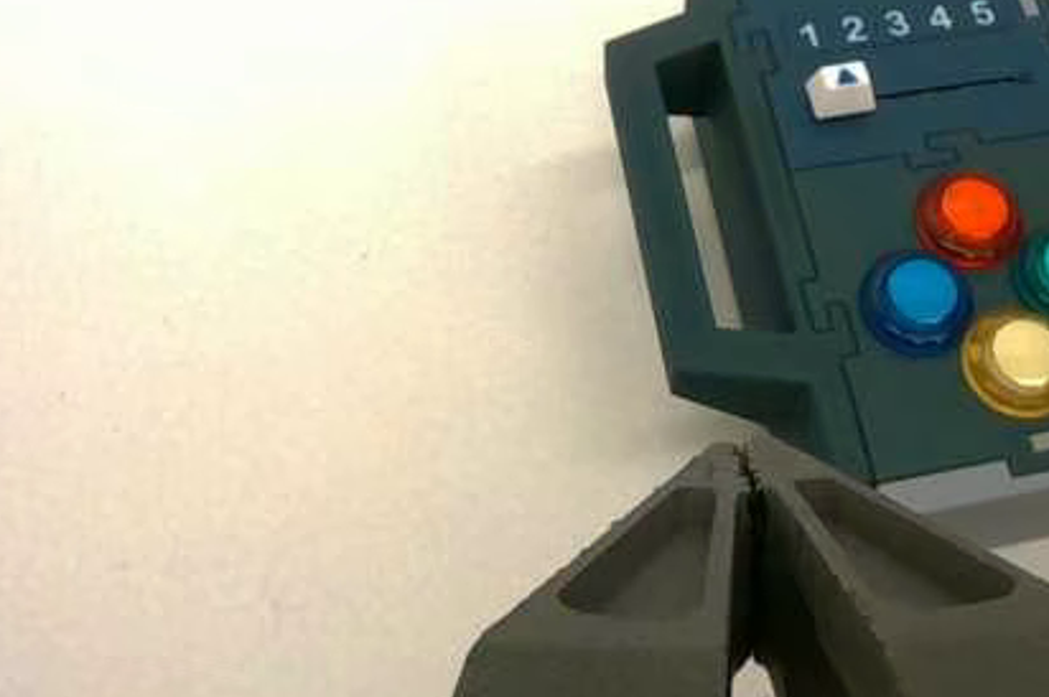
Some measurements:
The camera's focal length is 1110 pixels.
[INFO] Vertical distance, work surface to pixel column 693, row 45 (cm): 8.8
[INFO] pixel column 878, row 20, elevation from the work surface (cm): 8.7
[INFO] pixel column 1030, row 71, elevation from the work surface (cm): 8.8
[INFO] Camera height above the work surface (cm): 37.7
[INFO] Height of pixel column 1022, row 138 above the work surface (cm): 8.7
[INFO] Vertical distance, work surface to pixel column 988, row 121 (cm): 8.8
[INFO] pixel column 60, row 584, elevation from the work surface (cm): 0.0
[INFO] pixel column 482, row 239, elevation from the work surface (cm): 0.0
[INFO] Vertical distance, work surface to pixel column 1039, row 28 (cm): 8.7
